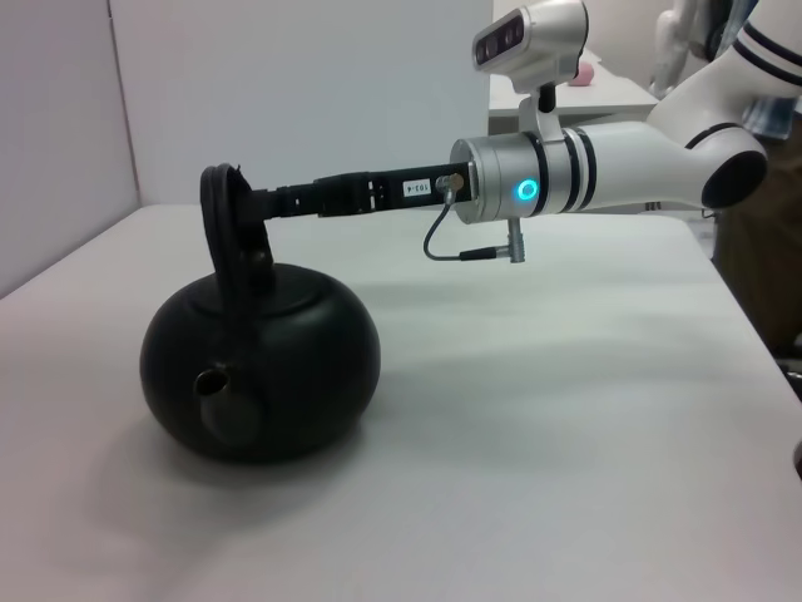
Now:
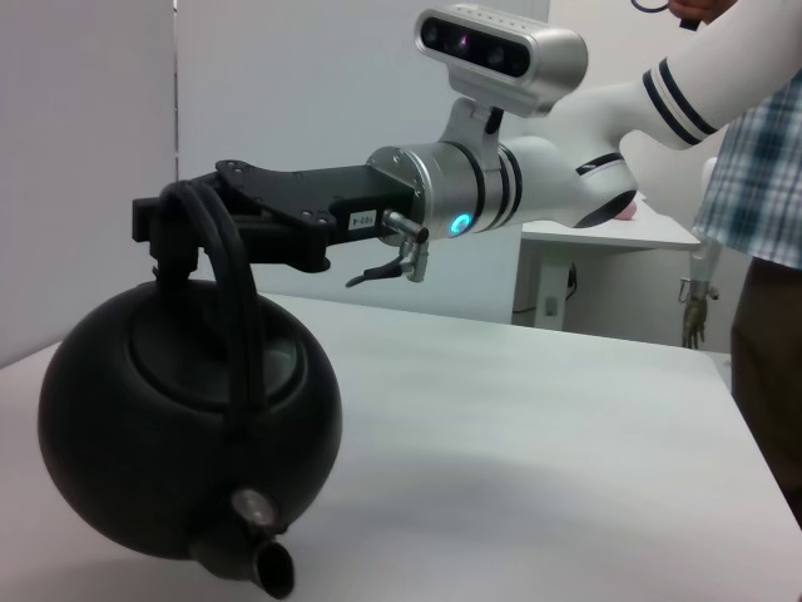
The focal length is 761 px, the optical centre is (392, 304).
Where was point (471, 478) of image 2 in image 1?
[471, 372]
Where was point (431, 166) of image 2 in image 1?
moved
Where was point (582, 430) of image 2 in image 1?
[570, 312]
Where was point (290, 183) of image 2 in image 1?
moved
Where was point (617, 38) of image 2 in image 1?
out of view
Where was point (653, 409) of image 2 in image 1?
[637, 282]
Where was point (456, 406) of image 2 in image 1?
[445, 302]
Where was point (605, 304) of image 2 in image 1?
hidden
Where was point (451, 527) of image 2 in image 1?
[459, 423]
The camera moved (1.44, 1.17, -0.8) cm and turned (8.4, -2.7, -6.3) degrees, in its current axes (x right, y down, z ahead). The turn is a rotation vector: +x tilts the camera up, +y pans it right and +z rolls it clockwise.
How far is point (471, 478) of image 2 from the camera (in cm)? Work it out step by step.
In image 1: (471, 372)
Lens distortion: small
Corrected for the turn = (471, 372) rotated by (-8.4, 2.7, 6.3) degrees = (495, 498)
Shift in x = 495 - 471 = 24 px
Pixels from centre = 495 - 392 = 103 px
Depth = (focal length × move right - pixels from centre × move ahead) / shift = (761 × 1.44 - 103 × (-0.8)) / 24 = (1095.84 - (-82.4)) / 24 = 1178.24 / 24 = 49.1 cm
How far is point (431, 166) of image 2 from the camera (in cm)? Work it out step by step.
In image 1: it moved, so can't triangulate
Depth by eye ≈ 40.0 cm
